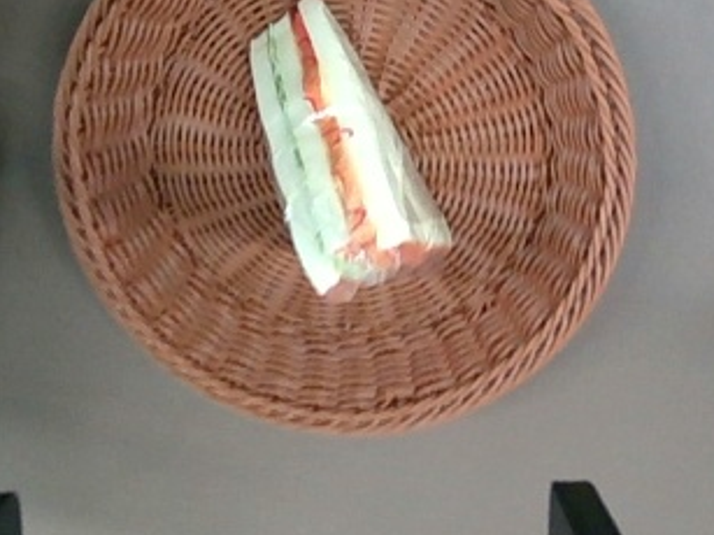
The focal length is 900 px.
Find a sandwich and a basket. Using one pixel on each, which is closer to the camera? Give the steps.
Sandwich: pixel (338, 154), depth ≈ 40.2 cm
Basket: pixel (519, 277), depth ≈ 50.0 cm
Comparison: 40.2 < 50.0
Closer: sandwich
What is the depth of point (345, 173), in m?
0.398
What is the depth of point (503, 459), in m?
0.558
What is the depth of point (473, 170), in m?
0.490
